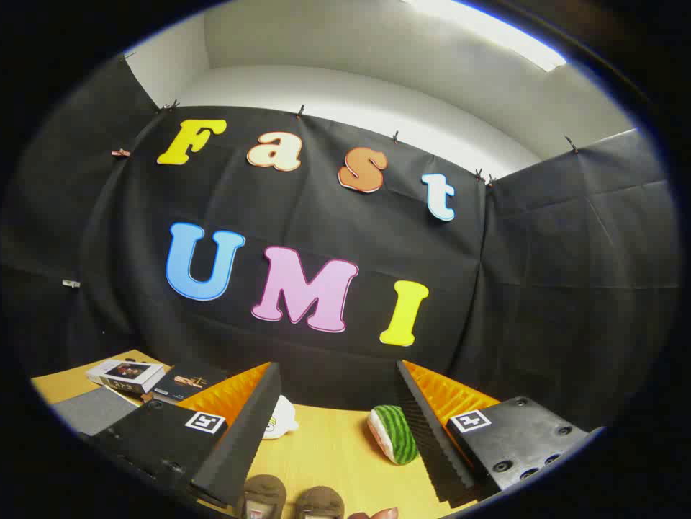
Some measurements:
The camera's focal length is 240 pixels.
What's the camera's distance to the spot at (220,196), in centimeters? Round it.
About 83 cm from the camera.
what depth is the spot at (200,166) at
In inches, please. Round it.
About 32 in from the camera.
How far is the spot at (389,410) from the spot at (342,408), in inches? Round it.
~17 in
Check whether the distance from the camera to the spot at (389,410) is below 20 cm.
No
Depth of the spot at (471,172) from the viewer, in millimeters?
1200 mm.
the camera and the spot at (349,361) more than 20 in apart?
Yes
